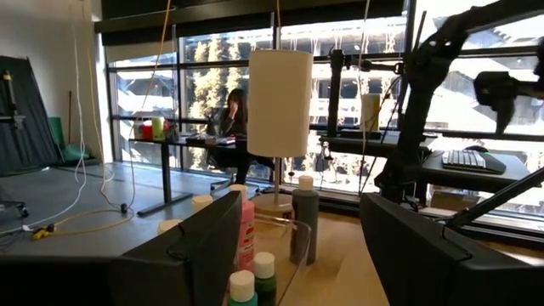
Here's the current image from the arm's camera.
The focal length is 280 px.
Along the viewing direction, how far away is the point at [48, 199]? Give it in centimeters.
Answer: 304.6 cm, roughly.
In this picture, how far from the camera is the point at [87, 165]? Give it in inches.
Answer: Close to 178.3 in.
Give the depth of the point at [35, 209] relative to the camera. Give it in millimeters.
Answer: The camera is 2749 mm from the point at [35, 209].
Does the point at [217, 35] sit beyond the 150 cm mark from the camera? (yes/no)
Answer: yes
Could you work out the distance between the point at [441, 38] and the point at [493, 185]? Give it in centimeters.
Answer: 64.1 cm or so.
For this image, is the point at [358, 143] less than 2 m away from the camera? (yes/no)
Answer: yes
